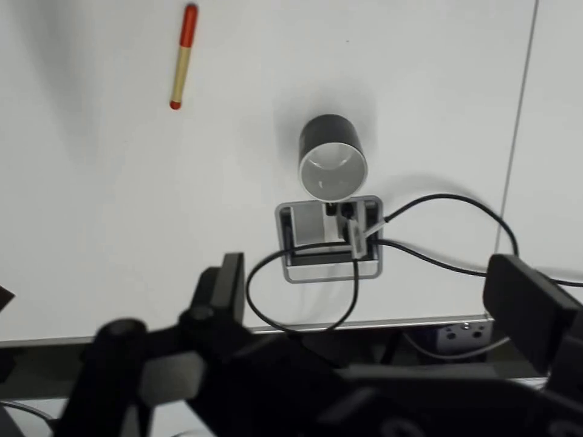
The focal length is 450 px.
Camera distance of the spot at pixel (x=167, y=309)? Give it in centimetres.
Somewhere near 80.9 centimetres.
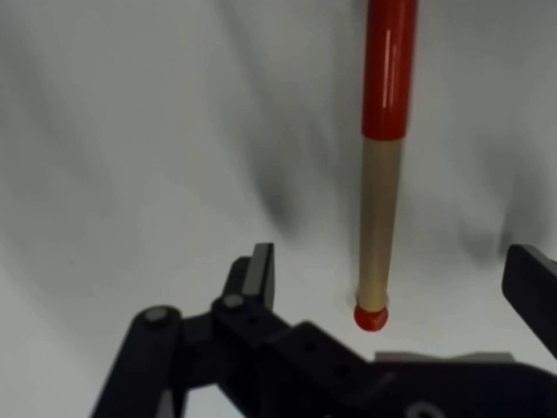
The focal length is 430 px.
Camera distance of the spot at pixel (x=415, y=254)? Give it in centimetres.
Somewhere near 17.3 centimetres.
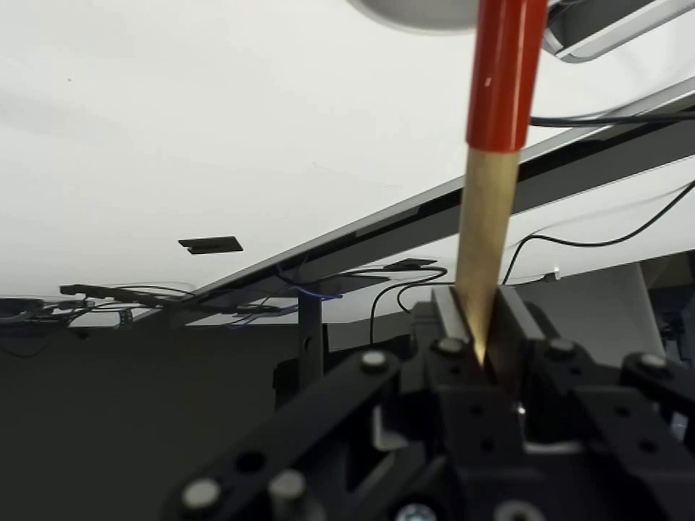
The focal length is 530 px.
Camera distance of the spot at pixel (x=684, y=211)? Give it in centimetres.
Somewhere near 79.4 centimetres.
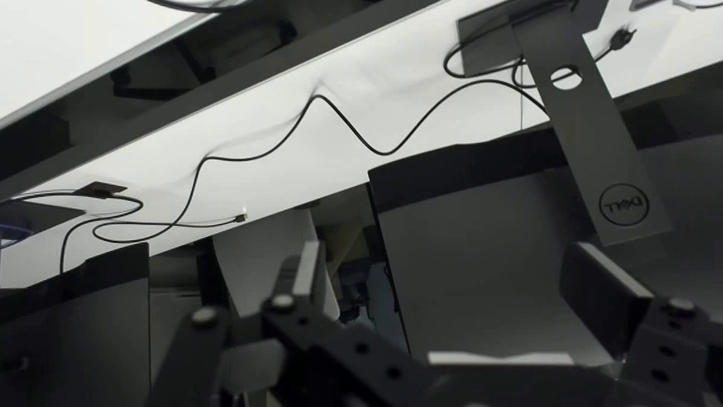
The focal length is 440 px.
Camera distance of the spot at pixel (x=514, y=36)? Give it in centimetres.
Somewhere near 70.8 centimetres.
